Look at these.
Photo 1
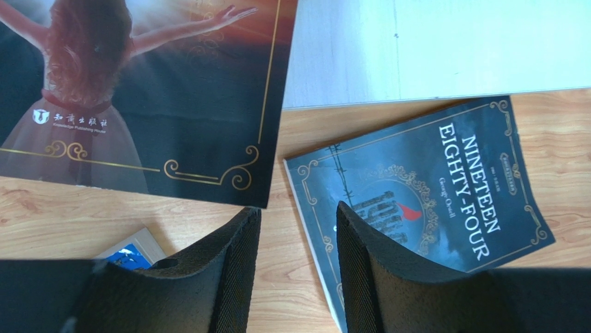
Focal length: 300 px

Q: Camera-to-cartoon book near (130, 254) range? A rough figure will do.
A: 195 mm
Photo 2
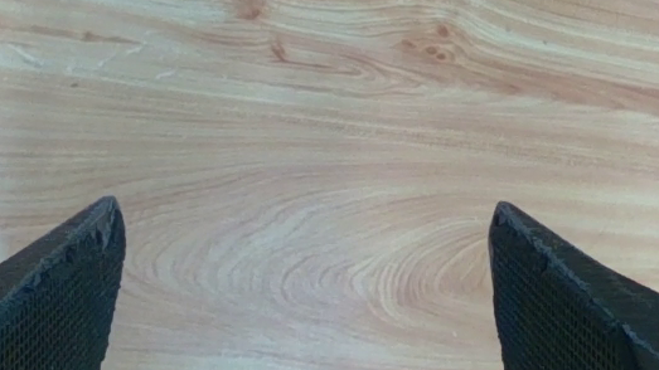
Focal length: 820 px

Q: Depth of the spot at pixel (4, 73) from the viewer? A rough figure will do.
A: 295 mm
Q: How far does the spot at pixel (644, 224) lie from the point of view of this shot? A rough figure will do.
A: 404 mm
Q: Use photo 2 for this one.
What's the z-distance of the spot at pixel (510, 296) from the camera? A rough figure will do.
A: 135 mm
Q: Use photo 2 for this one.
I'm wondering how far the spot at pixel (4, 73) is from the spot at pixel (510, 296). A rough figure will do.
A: 227 mm
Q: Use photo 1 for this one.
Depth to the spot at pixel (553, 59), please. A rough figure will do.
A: 214 mm
